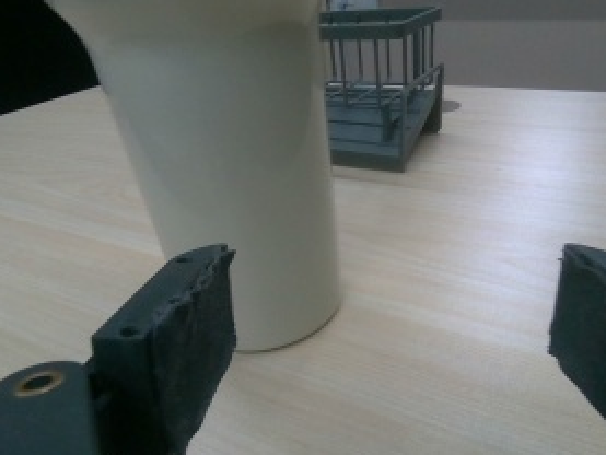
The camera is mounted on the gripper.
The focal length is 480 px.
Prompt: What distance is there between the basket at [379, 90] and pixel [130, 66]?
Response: 27.3 cm

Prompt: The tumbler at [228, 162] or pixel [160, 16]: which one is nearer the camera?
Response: Pixel [160, 16] is nearer the lens.

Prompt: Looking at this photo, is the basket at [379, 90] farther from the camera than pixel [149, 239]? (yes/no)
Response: Yes

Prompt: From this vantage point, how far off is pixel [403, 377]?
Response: About 18.9 cm from the camera.

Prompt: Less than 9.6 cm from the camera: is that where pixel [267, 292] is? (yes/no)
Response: No

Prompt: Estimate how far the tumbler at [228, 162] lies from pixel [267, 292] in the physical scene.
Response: Roughly 5.8 cm.

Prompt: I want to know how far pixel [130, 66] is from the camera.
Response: Estimated at 15.2 cm.

